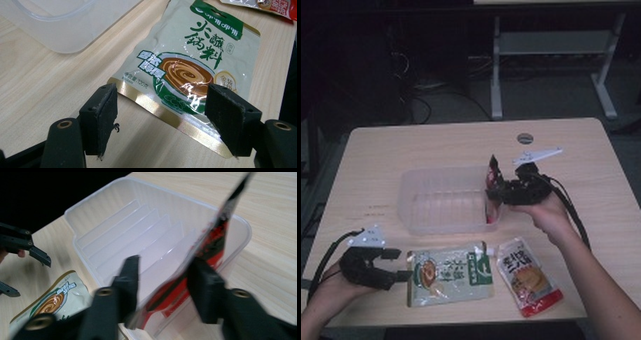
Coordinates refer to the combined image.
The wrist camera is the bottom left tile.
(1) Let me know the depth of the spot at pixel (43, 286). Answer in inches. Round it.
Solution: Its depth is about 11 in.
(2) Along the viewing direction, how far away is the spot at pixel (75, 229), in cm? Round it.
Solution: 26 cm from the camera.
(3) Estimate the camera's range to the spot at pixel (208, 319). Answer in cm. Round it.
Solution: It's about 7 cm away.
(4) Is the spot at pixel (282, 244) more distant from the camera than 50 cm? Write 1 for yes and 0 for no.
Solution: 0
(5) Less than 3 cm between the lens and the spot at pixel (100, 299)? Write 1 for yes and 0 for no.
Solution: 0
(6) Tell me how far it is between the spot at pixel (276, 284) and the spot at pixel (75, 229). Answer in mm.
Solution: I get 301 mm.
